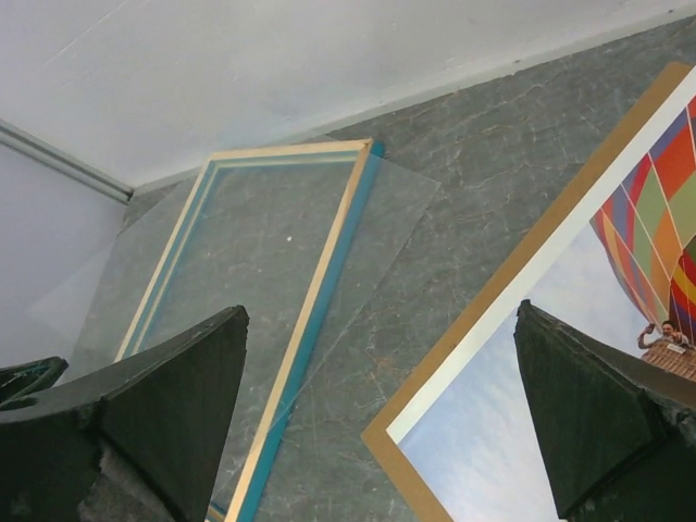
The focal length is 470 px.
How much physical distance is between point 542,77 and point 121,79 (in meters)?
0.542

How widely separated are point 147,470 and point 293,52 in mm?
536

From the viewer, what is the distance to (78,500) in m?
0.071

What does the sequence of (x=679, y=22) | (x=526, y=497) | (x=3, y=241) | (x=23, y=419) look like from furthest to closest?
(x=3, y=241) > (x=679, y=22) > (x=526, y=497) > (x=23, y=419)

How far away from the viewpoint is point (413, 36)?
19.17 inches

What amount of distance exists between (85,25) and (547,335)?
655mm

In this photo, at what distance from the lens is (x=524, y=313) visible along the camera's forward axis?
136 mm

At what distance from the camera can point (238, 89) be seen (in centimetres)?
62.7

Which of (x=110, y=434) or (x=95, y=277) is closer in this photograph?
(x=110, y=434)

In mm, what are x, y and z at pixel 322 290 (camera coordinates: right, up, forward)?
(-25, -31, 487)

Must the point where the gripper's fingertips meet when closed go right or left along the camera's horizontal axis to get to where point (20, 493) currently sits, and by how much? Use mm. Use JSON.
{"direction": "left", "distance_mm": 51}

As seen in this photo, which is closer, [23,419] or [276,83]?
[23,419]

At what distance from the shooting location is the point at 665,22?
0.380 metres

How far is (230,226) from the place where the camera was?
26.17 inches

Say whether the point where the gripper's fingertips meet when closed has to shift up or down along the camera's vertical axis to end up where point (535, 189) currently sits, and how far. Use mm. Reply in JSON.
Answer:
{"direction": "up", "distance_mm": 79}

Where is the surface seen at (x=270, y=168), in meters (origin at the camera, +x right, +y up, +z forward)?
(-0.105, 0.129, 0.661)

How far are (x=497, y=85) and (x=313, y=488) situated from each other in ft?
1.396

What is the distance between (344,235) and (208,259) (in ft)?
0.825

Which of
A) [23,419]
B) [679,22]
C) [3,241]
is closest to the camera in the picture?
[23,419]

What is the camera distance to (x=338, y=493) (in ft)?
1.317

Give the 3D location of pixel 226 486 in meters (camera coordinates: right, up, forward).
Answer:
(-0.121, -0.229, 0.484)

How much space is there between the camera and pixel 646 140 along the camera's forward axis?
347 mm

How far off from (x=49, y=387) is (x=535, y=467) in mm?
453

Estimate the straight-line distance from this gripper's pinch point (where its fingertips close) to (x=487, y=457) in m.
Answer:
0.240

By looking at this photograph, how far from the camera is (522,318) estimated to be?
14.0 centimetres

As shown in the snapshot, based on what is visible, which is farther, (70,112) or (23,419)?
(70,112)

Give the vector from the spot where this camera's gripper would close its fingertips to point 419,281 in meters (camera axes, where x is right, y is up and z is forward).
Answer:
(0.057, -0.001, 0.286)
